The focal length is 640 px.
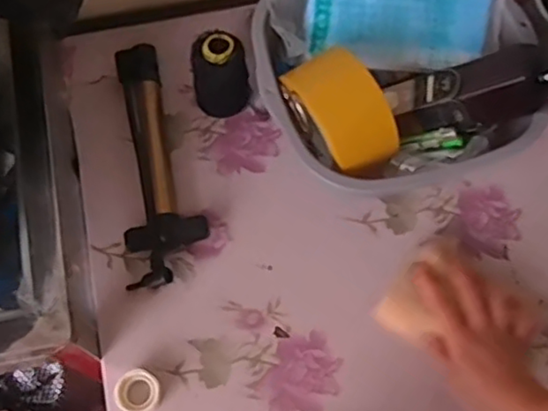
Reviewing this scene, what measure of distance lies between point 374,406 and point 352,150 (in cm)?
24.5

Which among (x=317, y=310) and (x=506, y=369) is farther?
(x=317, y=310)

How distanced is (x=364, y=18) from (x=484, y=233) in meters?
0.253

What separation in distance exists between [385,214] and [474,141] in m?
0.122

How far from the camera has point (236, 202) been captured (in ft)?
2.247

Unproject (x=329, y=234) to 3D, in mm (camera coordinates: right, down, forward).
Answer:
(57, 31, 680)

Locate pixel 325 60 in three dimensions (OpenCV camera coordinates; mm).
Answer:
(45, -132, 595)

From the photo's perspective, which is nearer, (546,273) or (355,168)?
(355,168)

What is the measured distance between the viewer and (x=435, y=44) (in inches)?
25.87

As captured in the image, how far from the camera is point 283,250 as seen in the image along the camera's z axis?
0.669m

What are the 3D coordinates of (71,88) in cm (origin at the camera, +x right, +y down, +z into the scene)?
(-23.7, -13.5, 72.6)

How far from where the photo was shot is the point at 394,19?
0.656m

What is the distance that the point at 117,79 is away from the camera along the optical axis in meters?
0.727

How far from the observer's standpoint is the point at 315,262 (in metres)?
0.667

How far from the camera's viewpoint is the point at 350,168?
59.3 cm

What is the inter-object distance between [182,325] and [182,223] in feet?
0.340

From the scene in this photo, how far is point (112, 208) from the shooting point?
673mm

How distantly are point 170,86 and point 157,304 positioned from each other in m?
0.255

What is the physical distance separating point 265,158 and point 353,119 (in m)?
0.141

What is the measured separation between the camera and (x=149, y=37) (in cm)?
72.4
